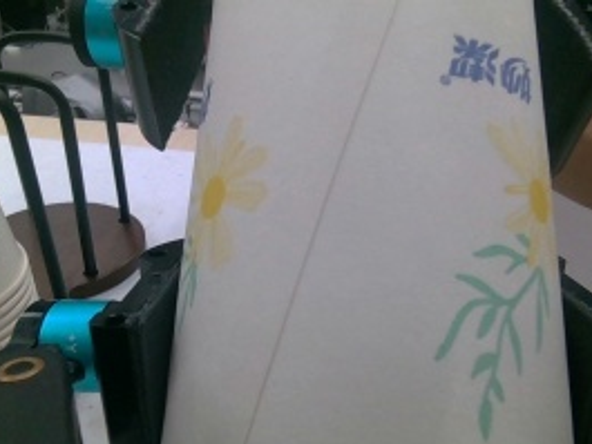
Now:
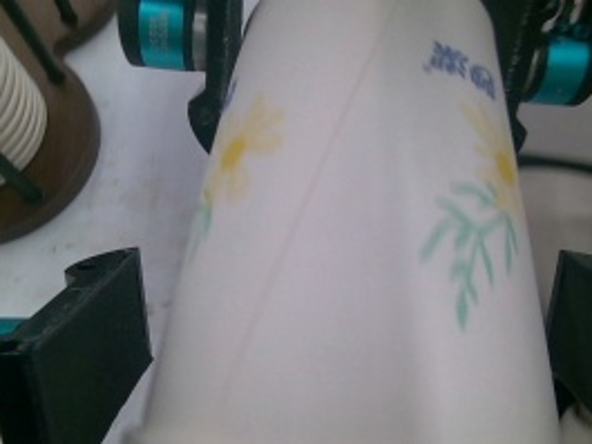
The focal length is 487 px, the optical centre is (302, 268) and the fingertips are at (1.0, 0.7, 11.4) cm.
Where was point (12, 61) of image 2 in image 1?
[35, 288]
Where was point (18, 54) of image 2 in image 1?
[38, 285]
